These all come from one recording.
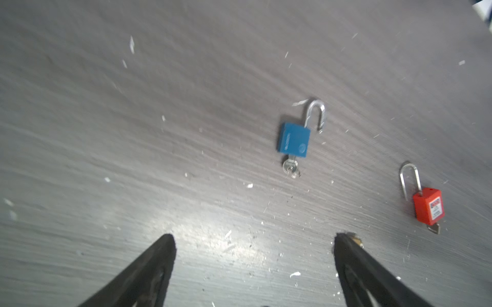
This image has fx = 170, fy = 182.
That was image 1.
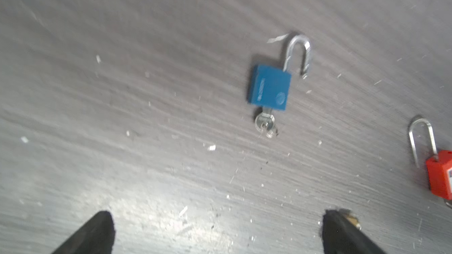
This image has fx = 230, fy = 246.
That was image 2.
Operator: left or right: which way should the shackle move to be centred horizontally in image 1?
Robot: left
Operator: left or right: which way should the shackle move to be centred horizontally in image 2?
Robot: left
